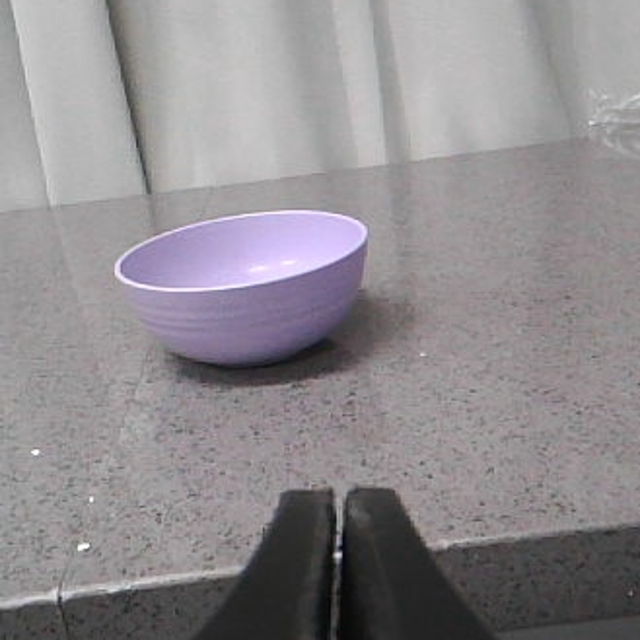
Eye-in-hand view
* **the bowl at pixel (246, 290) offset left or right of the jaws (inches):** 1.6 left
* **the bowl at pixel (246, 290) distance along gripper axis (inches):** 12.8
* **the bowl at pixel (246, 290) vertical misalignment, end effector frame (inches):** 3.1 down
